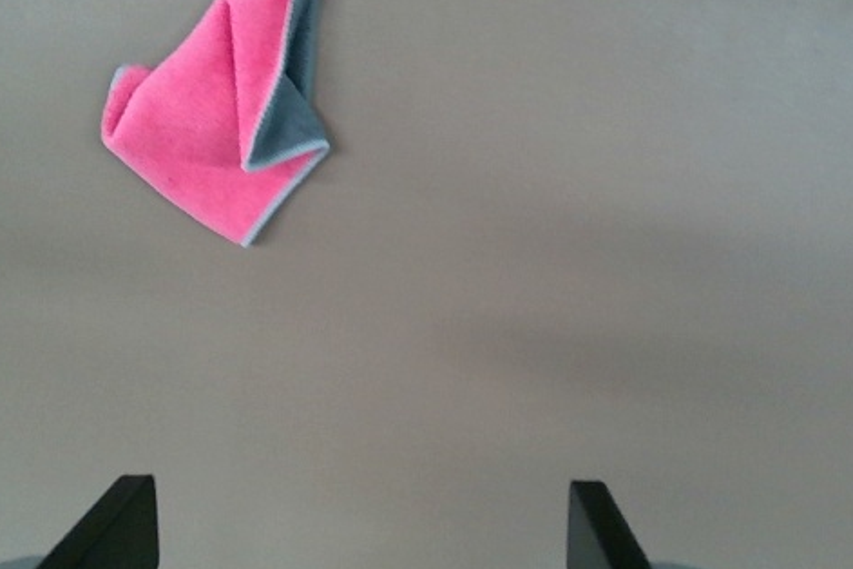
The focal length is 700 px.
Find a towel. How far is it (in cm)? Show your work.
Location: (216, 125)
Opposite edges: (188, 37), (327, 153)
Size in pixels = sqrt((327 - 188)**2 + (153 - 37)**2) = 181 px
Real size ~ 12.4 cm
Distance = focal length * real size / size in pixels = 700 * 12.4 / 181 = 48.0 cm
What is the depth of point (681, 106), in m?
0.516
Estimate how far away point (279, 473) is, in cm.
58.7
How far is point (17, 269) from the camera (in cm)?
53.6
